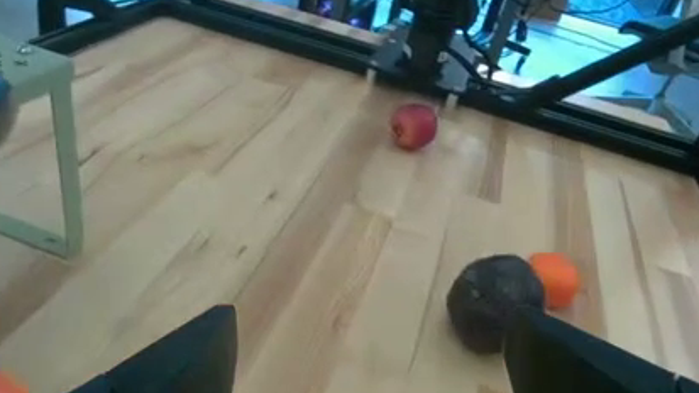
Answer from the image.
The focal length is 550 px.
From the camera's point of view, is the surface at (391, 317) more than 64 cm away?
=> No
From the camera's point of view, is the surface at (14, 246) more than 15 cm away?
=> Yes
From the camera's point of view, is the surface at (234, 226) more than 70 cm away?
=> No
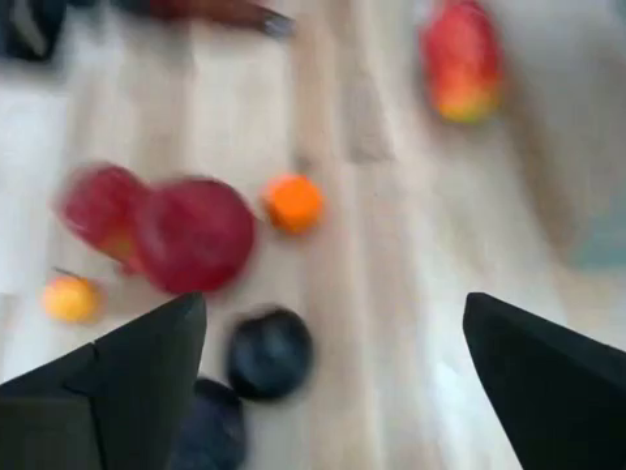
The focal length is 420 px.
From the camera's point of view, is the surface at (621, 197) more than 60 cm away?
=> No
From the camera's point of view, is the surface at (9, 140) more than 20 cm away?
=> Yes
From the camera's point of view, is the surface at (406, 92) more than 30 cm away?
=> Yes
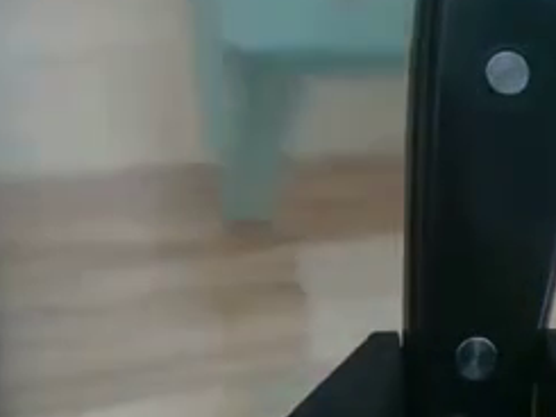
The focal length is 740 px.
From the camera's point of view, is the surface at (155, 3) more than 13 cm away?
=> Yes
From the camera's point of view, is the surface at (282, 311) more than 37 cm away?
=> No
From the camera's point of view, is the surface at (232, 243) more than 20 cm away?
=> Yes
